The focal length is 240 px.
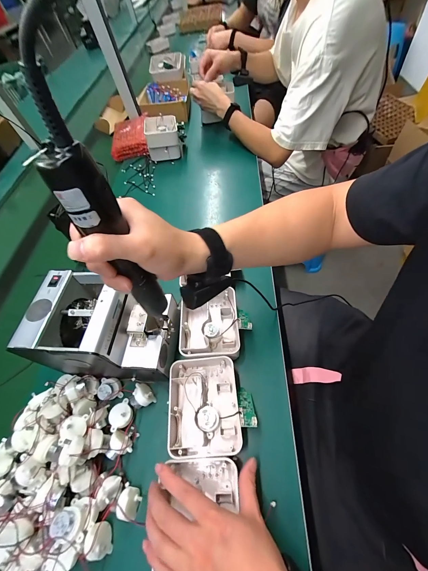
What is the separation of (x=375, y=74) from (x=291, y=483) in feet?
3.030

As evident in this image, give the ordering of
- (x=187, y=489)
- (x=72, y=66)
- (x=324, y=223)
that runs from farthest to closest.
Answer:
(x=72, y=66) > (x=324, y=223) > (x=187, y=489)

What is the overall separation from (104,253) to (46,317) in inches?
7.67

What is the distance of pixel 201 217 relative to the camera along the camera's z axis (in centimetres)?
60.8

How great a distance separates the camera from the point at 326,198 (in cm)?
31.1

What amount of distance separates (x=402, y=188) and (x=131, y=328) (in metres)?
0.360

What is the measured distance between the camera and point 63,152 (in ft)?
0.529

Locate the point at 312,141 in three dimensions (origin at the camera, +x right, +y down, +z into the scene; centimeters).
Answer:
(28.0, -41.0, 67.9)

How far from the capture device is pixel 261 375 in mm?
418

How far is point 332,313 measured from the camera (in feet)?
1.761

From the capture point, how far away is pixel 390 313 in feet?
1.060

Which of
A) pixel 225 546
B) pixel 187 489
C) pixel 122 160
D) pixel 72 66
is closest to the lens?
pixel 225 546

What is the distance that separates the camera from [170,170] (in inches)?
29.26

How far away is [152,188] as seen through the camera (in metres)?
0.693

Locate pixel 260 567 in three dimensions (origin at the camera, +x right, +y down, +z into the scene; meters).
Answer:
(0.041, 0.249, 0.206)

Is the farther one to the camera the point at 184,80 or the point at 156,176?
the point at 184,80

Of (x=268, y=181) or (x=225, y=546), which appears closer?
(x=225, y=546)

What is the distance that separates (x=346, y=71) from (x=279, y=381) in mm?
739

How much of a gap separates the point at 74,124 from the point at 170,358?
1.680 m

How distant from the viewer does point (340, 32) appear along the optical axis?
1.720 ft

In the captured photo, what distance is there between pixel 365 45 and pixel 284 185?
424 millimetres

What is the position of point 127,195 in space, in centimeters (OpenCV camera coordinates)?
(-25.3, -26.4, 70.0)

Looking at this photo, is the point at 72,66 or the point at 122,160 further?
the point at 72,66
